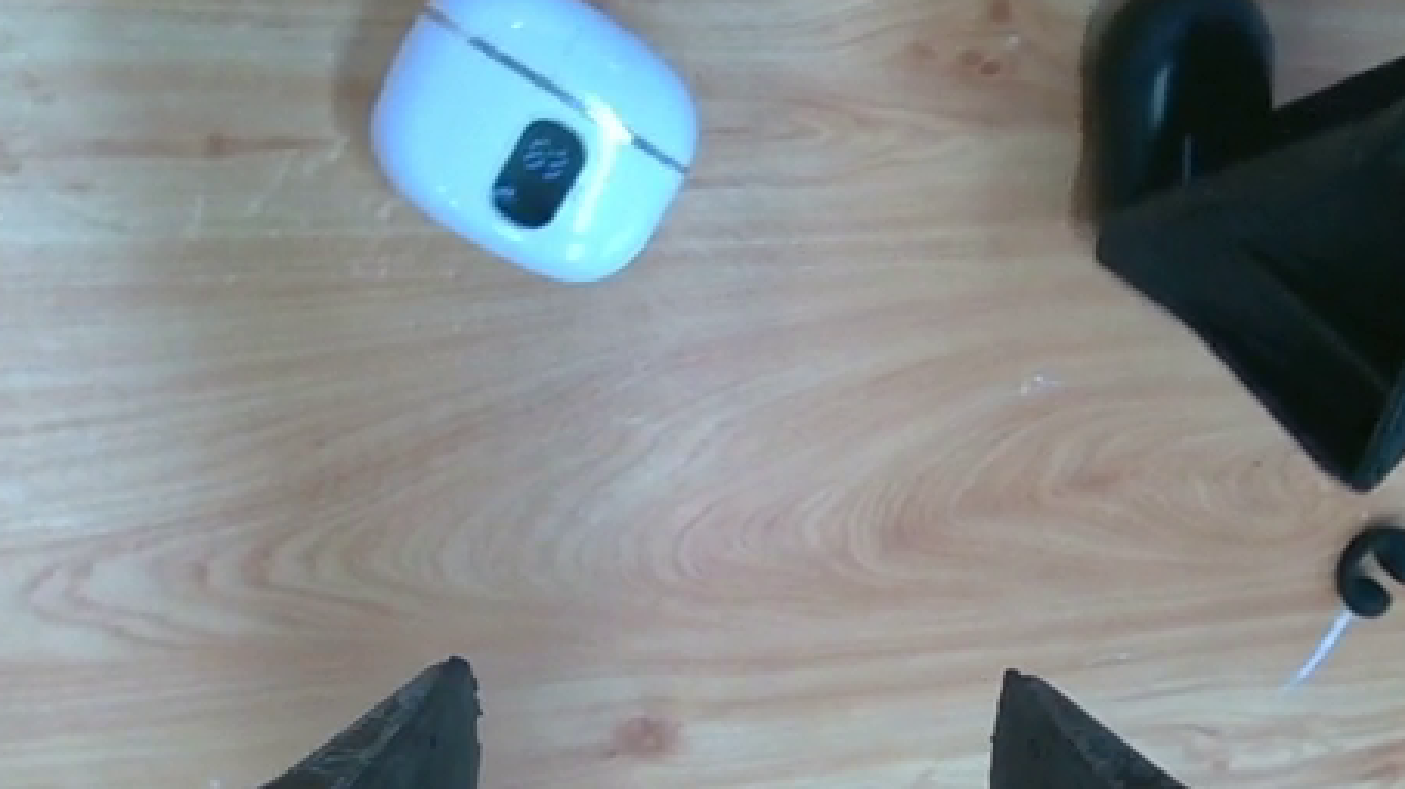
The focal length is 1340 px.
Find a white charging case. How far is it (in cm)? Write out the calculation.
Position in the image: (533, 109)
Endpoints: (403, 47), (668, 206)
Size in the image = sqrt((668 - 403)**2 + (206 - 47)**2) = 309 px
Real size ~ 5.2 cm
Distance from the camera = focal length * real size / size in the image = 1340 * 5.2 / 309 = 22.6 cm
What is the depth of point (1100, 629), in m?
0.358
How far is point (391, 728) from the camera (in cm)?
11.8
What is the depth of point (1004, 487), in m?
0.325
